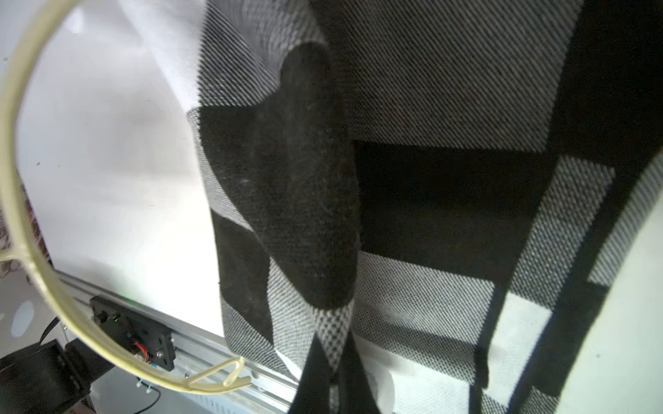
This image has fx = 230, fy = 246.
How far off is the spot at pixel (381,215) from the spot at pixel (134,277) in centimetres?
approx 38.8 cm

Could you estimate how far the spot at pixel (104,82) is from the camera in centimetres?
Estimated at 26.3 cm.

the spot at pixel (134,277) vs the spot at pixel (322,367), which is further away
The spot at pixel (134,277) is the farther one.

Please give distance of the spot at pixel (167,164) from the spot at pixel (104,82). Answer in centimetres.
It's about 11.9 cm.

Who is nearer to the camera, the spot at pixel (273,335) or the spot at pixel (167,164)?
The spot at pixel (273,335) is closest.

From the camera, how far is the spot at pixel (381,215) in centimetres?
Estimated at 16.2 cm.

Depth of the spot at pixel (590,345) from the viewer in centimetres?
About 13.4 cm from the camera.

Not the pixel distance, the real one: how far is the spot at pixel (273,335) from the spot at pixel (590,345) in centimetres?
Close to 18.6 cm.

